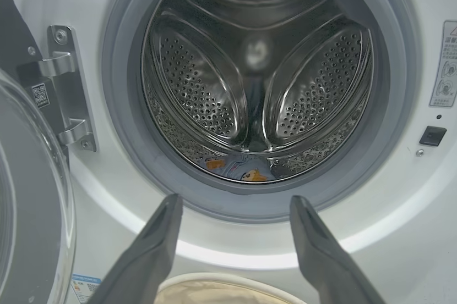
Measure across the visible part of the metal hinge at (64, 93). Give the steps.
Real span ≈ 12.1 cm
Edge pixels: (50, 25), (74, 142)
Span in pixels = √((74 - 50)² + (142 - 25)²) = 119 px
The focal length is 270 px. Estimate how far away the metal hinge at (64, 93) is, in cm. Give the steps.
Distance from the camera = focal length · real span / span in pixels = 270 · 12.1 / 119 = 27.5 cm
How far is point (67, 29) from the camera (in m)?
0.258
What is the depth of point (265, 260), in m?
0.415
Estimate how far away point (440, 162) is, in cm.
30.5
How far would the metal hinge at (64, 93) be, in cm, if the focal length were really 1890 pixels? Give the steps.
Distance from the camera = focal length · real span / span in pixels = 1890 · 12.1 / 119 = 192.2 cm
